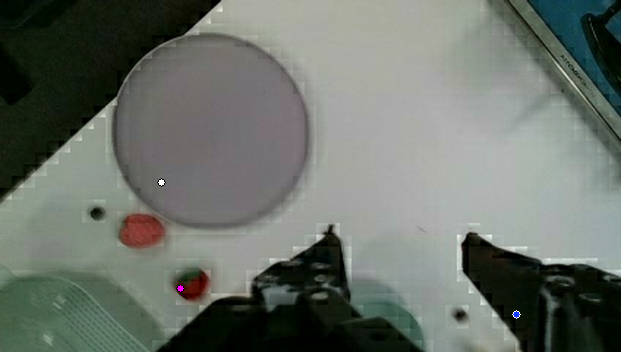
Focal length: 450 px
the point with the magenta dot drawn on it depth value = 53.7 centimetres
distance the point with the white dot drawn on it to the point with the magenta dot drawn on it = 12.7 centimetres
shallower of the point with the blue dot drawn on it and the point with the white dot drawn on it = The point with the blue dot drawn on it
